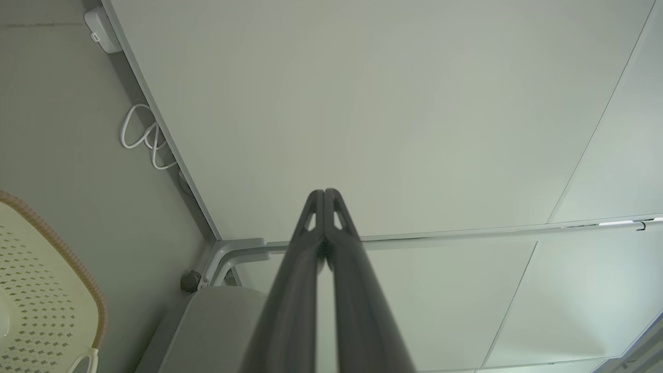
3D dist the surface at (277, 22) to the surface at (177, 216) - 0.655 metres
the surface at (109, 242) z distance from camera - 0.556 metres
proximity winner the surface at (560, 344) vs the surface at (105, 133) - the surface at (105, 133)
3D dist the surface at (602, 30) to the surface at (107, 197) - 1.190 metres
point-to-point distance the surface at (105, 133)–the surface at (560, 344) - 2.182 metres
